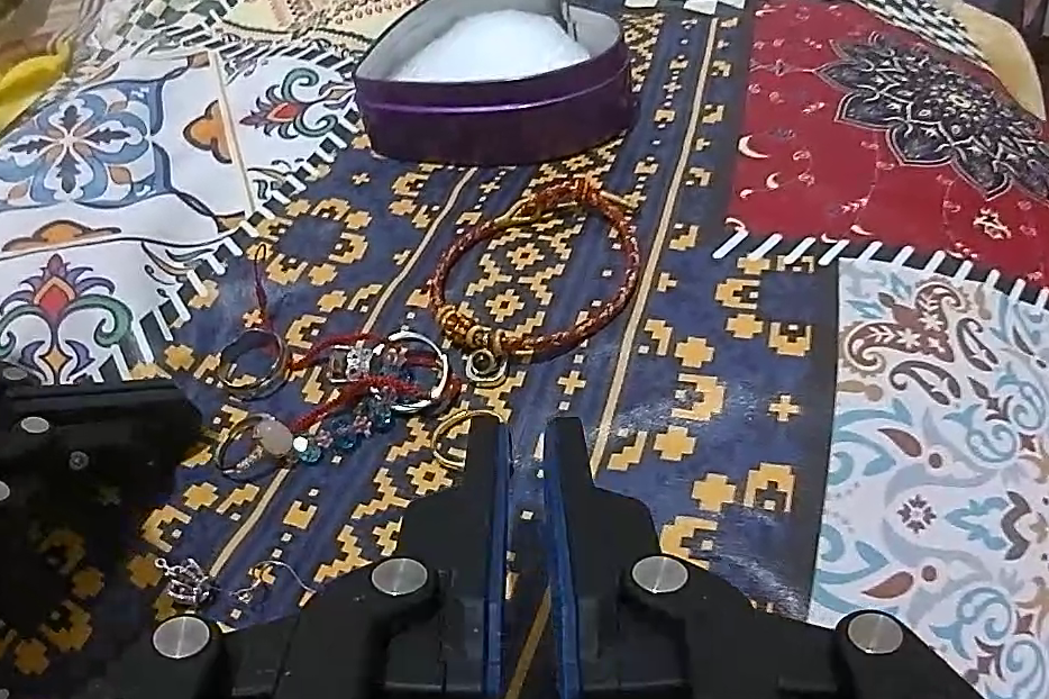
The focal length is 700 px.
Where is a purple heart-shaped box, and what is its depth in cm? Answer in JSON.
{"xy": [548, 116], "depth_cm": 23.1}
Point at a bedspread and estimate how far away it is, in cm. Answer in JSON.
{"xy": [892, 370], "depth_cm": 15.0}
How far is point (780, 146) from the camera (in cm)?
22.6
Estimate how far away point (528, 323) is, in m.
0.18
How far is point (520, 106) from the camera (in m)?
0.23
